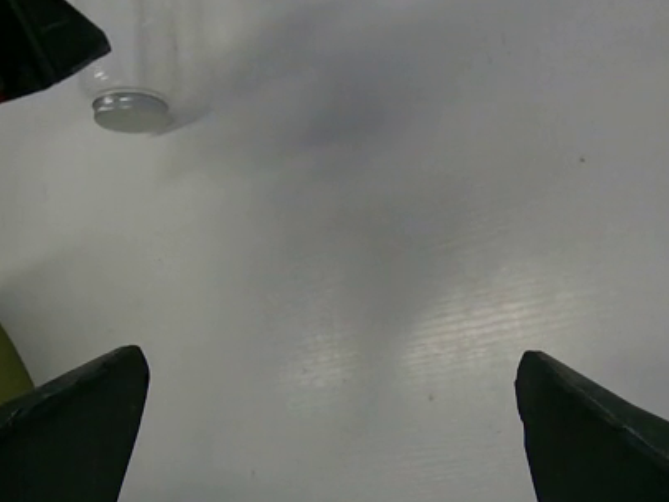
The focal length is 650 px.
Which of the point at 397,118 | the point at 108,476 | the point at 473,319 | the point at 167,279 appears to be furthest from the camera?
the point at 167,279

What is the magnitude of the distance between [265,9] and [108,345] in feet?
0.943

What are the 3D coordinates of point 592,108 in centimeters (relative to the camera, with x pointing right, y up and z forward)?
(13.8, 7.6, 34.6)

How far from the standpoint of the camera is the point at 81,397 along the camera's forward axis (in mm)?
118

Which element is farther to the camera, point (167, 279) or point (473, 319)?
point (167, 279)

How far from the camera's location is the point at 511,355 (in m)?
0.358

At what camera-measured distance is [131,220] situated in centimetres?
52.3

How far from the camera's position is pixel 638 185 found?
1.084 feet

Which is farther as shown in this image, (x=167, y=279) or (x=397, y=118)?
(x=167, y=279)

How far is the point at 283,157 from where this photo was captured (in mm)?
450

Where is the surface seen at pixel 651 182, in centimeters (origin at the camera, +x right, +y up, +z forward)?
(16.2, 3.5, 32.8)

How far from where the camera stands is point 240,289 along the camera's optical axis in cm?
46.0

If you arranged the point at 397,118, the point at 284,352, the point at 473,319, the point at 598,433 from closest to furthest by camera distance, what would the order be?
the point at 598,433, the point at 473,319, the point at 397,118, the point at 284,352

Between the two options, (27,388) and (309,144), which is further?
(27,388)

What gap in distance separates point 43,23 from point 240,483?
308mm

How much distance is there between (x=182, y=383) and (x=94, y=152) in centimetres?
21.3

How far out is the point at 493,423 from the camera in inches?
14.15

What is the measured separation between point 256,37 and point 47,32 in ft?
0.599

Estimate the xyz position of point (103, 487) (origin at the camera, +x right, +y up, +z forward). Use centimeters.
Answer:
(-4.6, -4.7, 12.7)

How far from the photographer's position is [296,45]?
45.2 cm

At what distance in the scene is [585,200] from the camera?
344mm

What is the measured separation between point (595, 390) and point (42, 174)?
57.2 cm

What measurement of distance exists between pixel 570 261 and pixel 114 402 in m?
0.275
